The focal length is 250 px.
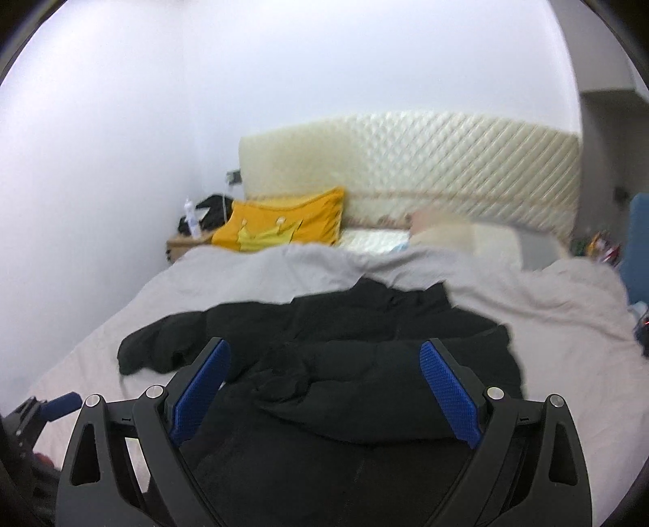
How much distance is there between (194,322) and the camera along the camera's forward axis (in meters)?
0.482

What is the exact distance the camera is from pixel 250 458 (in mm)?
251

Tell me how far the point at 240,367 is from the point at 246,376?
0.020 meters

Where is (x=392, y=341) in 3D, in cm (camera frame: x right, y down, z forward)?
(10.6, 10.7, 35.4)

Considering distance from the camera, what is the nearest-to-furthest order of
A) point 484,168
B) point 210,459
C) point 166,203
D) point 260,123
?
point 210,459 → point 484,168 → point 260,123 → point 166,203

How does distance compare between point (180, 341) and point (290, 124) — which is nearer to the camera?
point (180, 341)

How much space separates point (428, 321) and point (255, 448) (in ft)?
1.230

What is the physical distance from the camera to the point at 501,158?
2.383 ft

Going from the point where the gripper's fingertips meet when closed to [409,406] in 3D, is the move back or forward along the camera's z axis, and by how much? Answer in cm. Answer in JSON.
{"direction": "forward", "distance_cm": 11.9}

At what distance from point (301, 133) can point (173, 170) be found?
0.894 metres

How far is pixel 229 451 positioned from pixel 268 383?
0.402ft

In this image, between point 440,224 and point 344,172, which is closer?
point 440,224

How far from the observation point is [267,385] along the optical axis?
1.046 feet

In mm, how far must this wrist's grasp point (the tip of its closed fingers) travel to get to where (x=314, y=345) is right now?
258

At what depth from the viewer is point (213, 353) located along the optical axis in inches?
3.69

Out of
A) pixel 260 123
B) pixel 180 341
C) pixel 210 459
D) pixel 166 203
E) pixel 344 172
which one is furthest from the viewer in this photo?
pixel 166 203

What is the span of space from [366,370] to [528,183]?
101.1 centimetres

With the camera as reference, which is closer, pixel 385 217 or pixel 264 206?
pixel 385 217

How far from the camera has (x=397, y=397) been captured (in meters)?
0.257

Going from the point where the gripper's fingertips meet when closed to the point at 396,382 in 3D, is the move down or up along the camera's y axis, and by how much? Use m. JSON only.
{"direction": "down", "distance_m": 0.100}

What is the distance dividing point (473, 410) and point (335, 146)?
43.79 inches

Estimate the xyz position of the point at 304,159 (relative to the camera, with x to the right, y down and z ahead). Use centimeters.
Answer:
(-8.3, -51.6, 108.2)

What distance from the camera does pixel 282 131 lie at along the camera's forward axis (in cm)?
106.5

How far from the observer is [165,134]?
1.166 meters

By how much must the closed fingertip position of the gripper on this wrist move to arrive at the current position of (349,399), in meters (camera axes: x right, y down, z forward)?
(0.032, 0.119, 0.142)

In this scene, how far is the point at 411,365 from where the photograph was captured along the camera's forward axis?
0.288 meters

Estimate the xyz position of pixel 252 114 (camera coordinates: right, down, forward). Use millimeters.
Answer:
(-384, -862, 1153)
